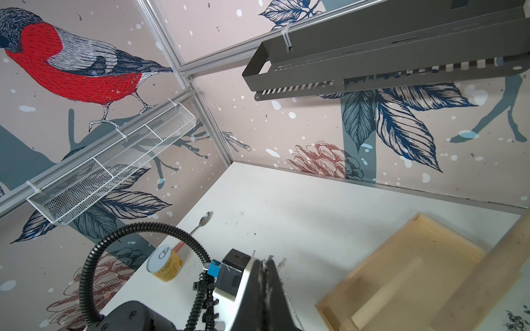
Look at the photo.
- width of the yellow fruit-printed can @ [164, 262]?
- 9.4 centimetres.
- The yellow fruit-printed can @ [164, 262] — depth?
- 51.7 centimetres.
